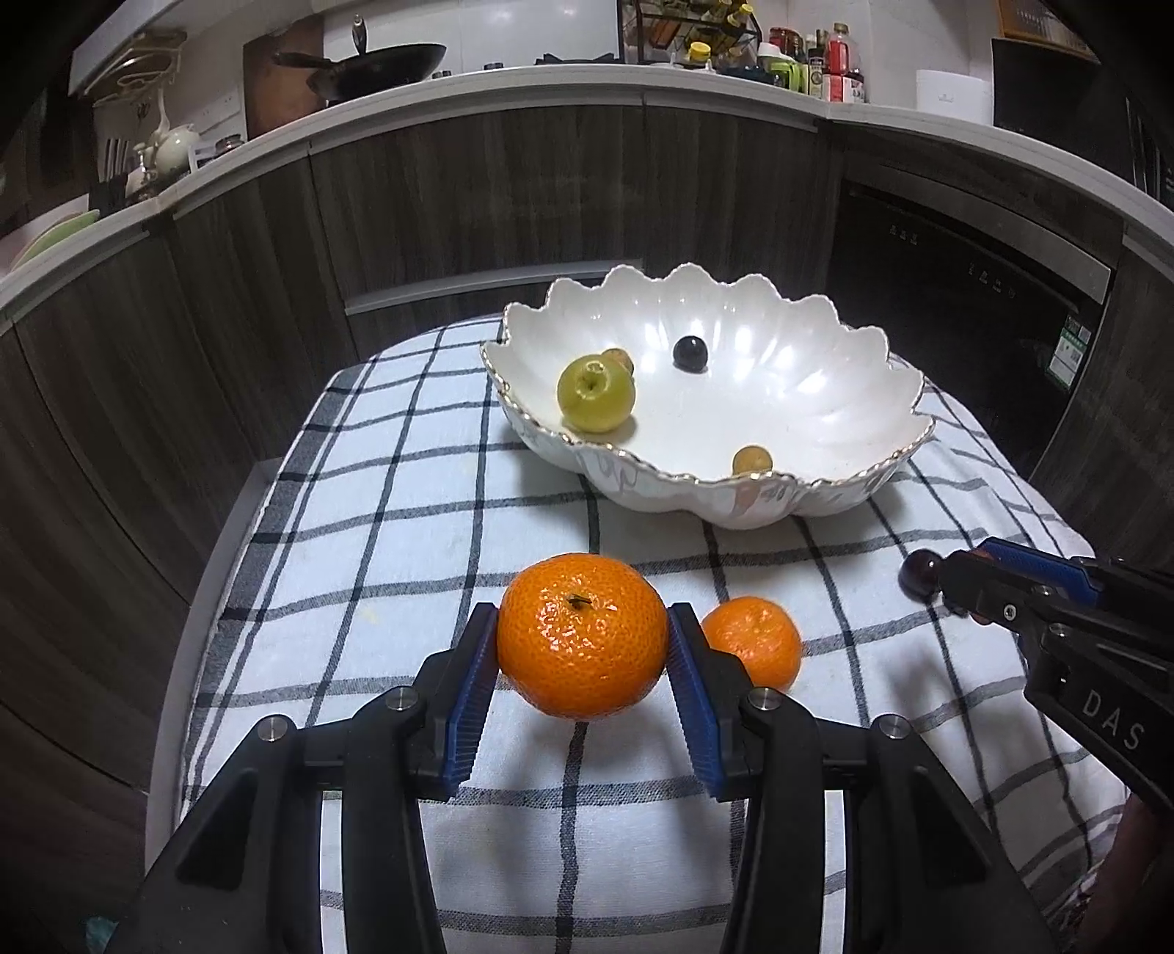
> The large orange mandarin @ (x=580, y=621) — how wide is it in reality? Tell me briefly.
I'd estimate 0.043 m.
> For the green apple @ (x=596, y=389) and the large orange mandarin @ (x=580, y=621), which is farther from the camera? Tell me briefly.
The green apple, by depth.
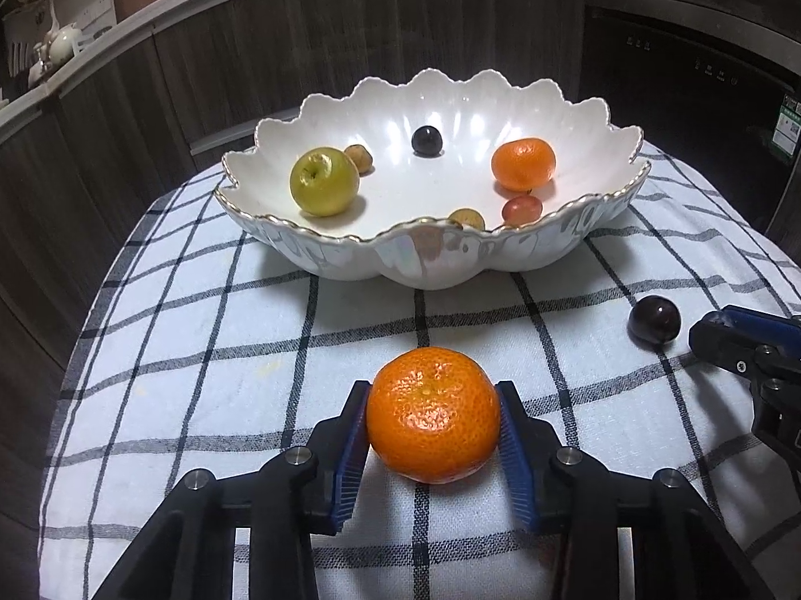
> The mandarin @ (x=431, y=400) — how wide is it in reality? Tell me briefly.
I'd estimate 0.040 m.
> For the green apple @ (x=323, y=175) and the mandarin @ (x=431, y=400), which is farther from the camera? Tell me briefly.
The green apple, by depth.
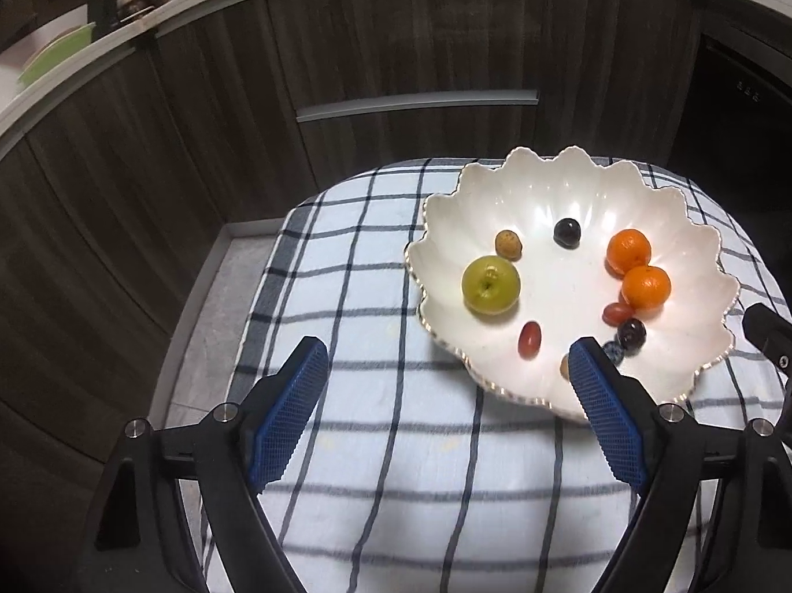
> The green round fruit @ (x=492, y=279) — how wide is it in reality? Tell me briefly.
I'd estimate 0.047 m.
> For the white scalloped bowl @ (x=524, y=196) and the green round fruit @ (x=492, y=279), which is farther from the camera? Tell me briefly.
The white scalloped bowl, by depth.
